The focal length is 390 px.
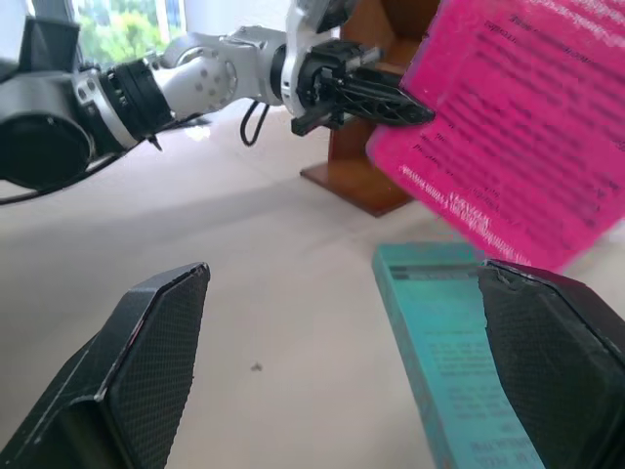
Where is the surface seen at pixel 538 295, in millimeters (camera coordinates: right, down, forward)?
(46, 12, 75)

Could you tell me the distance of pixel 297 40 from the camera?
318 millimetres

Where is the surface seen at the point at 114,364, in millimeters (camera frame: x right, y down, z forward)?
(-30, 21, 60)

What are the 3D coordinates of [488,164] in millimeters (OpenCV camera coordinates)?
(135, -51, 283)

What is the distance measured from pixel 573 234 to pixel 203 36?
0.339 meters

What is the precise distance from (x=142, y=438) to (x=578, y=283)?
8.6 cm

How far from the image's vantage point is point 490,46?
261 millimetres

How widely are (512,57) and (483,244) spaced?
13.5 cm

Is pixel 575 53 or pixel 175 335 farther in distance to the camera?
pixel 575 53

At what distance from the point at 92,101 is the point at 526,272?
1.091 feet

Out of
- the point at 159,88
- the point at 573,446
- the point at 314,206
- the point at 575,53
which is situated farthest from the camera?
the point at 314,206

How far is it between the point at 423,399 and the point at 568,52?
24.9 centimetres

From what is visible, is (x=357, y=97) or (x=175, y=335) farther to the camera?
(x=357, y=97)

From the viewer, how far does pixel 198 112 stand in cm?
34.9

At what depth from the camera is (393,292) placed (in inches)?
13.52

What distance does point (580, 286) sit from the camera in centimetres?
7.5

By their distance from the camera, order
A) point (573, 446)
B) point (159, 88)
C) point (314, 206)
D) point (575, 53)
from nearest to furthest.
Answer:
point (573, 446), point (575, 53), point (159, 88), point (314, 206)

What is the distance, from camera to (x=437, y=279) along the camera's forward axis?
0.357m

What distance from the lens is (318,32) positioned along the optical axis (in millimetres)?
323

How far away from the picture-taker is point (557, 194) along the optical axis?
26.3 cm

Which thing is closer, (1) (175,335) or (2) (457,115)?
(1) (175,335)

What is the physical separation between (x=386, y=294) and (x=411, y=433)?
0.125 metres

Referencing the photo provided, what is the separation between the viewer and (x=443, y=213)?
12.37 inches
